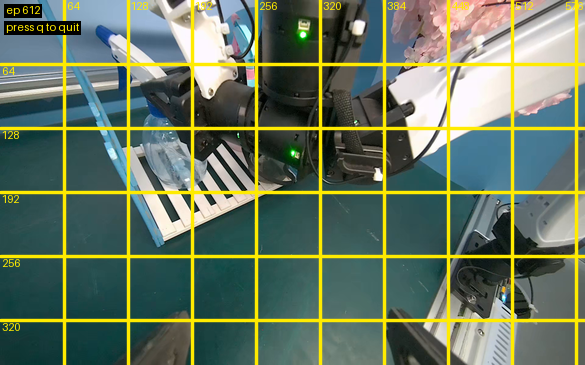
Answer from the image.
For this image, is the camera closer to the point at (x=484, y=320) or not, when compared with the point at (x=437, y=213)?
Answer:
yes
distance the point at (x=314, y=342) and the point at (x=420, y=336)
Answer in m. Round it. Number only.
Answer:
0.25
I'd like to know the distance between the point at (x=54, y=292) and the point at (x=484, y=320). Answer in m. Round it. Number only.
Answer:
0.63
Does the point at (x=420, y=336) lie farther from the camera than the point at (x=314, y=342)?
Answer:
no
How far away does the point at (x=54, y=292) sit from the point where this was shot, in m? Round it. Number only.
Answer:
0.25
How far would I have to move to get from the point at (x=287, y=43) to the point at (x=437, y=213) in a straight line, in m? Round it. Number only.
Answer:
0.52
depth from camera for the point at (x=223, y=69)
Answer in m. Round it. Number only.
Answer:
0.18
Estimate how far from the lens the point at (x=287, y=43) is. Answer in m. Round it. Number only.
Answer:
0.13
